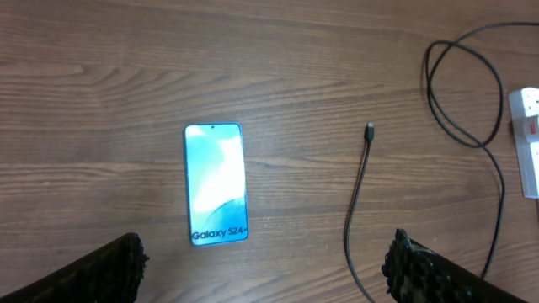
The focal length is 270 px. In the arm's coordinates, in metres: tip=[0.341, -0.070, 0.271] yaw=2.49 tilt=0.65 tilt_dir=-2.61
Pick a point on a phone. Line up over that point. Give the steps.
Phone: pixel (212, 140)
Going straight down, the gripper lands at: (211, 204)
Offset right in the image ~ -0.001 m
Offset up in the image ~ 0.086 m
Image right, in the arm's axes = (cos(yaw), sin(yaw)) = (cos(2.49), sin(2.49)) = (-0.795, 0.606)
Image up, in the arm's axes = (-sin(yaw), cos(yaw)) = (-0.606, -0.795)
Move = offset right * image right + offset up * image up = -0.001 * (-0.795, 0.606) + 0.086 * (-0.606, -0.795) = (-0.051, -0.069) m
New position = tip + move = (0.341, -0.070) + (-0.051, -0.069) = (0.290, -0.139) m
Distance to move = sqrt((-0.051)**2 + (-0.069)**2) = 0.086 m
Lined up already (within 0.02 m)? 0.086 >= 0.02, so no
